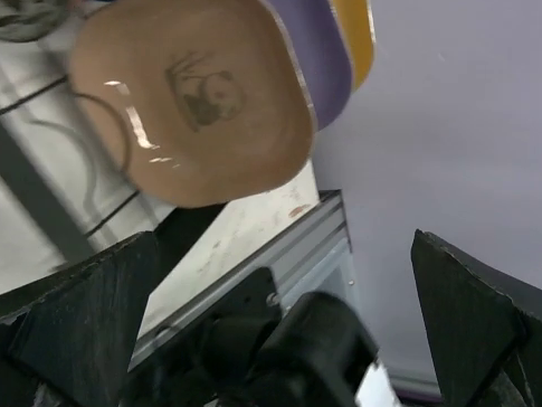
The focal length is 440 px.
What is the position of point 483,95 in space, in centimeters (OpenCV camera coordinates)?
(24.3, -12.4, 47.7)

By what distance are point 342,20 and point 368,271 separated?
1.248 ft

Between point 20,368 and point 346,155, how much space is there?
544 mm

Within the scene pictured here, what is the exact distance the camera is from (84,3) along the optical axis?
303mm

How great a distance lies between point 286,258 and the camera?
50.5 centimetres

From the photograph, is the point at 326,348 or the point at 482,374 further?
the point at 326,348

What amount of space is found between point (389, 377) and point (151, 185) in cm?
50.3

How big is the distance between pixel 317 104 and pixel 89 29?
172 millimetres

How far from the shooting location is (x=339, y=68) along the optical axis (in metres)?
0.33

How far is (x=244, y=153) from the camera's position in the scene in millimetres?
315

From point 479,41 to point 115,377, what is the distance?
49.2 centimetres

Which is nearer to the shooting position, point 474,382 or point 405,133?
point 474,382

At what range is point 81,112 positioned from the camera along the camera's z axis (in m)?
0.30

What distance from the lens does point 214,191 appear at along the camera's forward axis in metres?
0.33

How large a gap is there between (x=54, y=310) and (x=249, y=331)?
28.3cm

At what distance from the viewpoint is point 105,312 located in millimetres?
116

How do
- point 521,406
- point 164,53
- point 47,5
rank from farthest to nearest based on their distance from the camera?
point 164,53, point 47,5, point 521,406

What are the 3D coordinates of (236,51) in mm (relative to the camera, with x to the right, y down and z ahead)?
(-22, -97, 279)

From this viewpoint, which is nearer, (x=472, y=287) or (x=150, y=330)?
(x=472, y=287)

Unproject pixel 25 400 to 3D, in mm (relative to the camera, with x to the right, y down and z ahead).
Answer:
(-45, 37, 85)

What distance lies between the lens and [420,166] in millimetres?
544

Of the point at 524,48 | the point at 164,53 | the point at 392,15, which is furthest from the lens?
the point at 392,15

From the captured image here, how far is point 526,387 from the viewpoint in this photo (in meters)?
0.08
